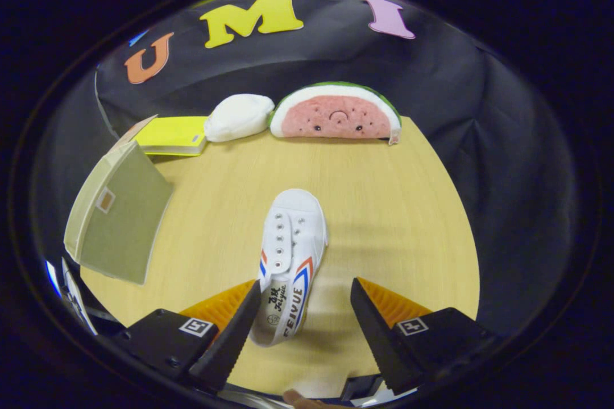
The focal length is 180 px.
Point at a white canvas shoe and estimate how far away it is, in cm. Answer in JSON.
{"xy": [290, 258], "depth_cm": 19.4}
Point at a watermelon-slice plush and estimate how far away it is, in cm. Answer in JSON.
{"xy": [336, 113], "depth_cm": 31.9}
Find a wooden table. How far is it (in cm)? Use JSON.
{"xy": [387, 216], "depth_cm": 27.9}
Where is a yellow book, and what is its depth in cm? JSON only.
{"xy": [171, 135], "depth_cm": 37.7}
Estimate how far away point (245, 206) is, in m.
0.306
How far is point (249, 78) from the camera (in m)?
0.449
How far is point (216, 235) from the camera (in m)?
0.272
